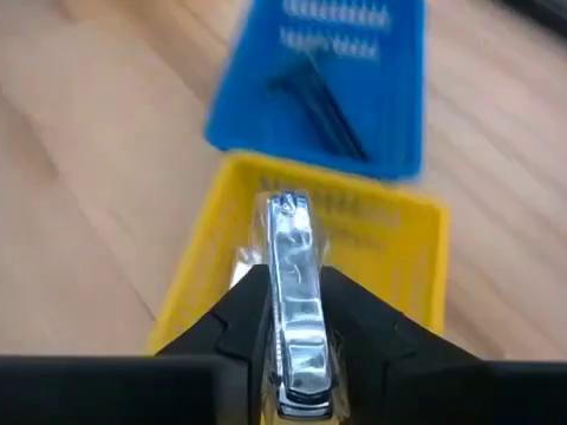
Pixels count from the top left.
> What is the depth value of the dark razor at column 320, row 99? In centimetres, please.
Roughly 28.3cm.
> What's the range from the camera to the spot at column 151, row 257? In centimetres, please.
Roughly 23.0cm.
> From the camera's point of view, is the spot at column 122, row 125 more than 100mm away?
Yep.
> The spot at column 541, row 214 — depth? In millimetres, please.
Roughly 261mm.
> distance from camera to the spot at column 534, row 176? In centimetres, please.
Roughly 27.5cm.
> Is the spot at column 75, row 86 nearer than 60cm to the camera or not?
Yep.
